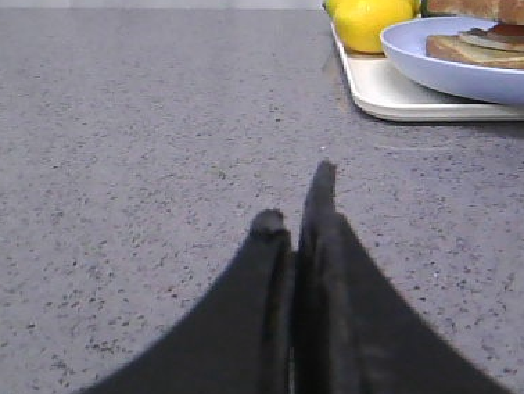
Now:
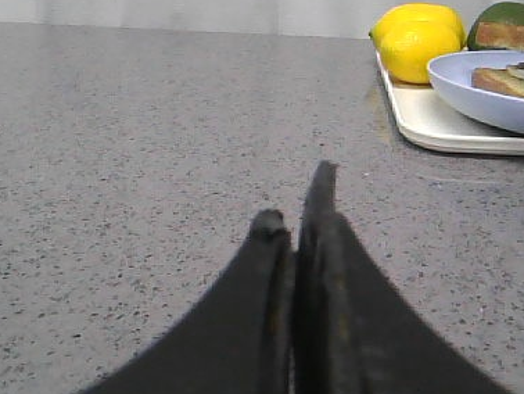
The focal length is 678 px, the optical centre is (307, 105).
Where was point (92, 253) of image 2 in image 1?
[45, 242]
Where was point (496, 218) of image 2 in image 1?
[450, 184]
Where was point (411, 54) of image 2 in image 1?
[364, 24]
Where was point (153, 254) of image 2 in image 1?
[107, 240]
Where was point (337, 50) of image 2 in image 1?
[292, 23]
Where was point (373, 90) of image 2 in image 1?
[329, 62]
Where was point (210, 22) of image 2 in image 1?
[162, 0]
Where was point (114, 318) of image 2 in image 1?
[69, 306]
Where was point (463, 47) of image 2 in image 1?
[416, 14]
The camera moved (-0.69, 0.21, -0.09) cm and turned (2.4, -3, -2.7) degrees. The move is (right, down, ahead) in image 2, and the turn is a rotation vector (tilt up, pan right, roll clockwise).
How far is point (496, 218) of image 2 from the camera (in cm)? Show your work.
Match in image 1: (450, 184)
Lens distortion: small
With the camera's turn undone = (450, 184) rotated by (-2.4, 3, 2.7) degrees = (484, 222)
Disparity in x = 484 - 496 = -12 px
Pixels from centre = 484 - 307 = 177 px
Depth = (focal length × move right - pixels from centre × move ahead) / disparity = (678 × (-0.69) - 177 × (-0.09)) / (-12) = (-467.82 - (-15.93)) / (-12) = -451.89 / (-12) = 37.7 cm
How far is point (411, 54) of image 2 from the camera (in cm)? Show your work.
Match in image 1: (364, 24)
Lens distortion: small
With the camera's turn undone = (364, 24) rotated by (-2.4, 3, 2.7) degrees = (403, 56)
Disparity in x = 403 - 411 = -8 px, too small to triangulate
Estimated depth ≈ 58.0 cm
